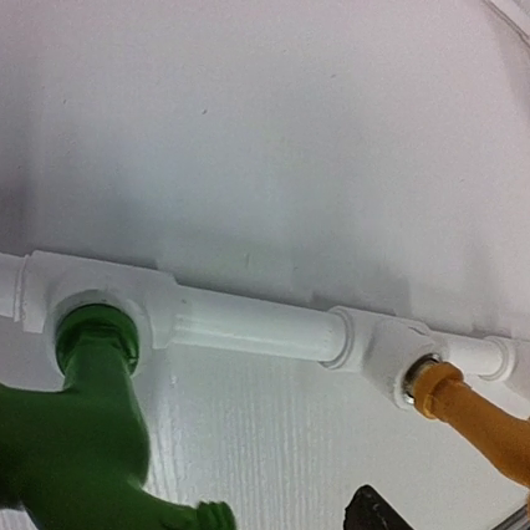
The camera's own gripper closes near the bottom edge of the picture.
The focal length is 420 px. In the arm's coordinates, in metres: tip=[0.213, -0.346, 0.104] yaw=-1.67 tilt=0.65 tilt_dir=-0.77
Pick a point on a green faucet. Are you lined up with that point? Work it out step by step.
Green faucet: at (65, 448)
Where the gripper would land if lowered straight down: (137, 410)
Error right in the image ≈ -0.038 m
Error up in the image ≈ 0.021 m (measured in the arm's xy plane; from this camera angle, the point appears below the landing spot)
Image right, in the arm's axes = (cos(yaw), sin(yaw)) = (cos(-1.67), sin(-1.67)) = (-0.099, -0.995)
Image up, in the arm's axes = (-sin(yaw), cos(yaw)) = (0.995, -0.099)
Move = error right × image right + error up × image up = -0.038 × (-0.099, -0.995) + 0.021 × (0.995, -0.099) = (0.025, 0.036) m
New position = tip + move = (0.213, -0.346) + (0.025, 0.036) = (0.238, -0.310) m
Distance to move = √(0.025² + 0.036²) = 0.044 m
Lined up (within 0.02 m)? 0.044 ≥ 0.02, so no
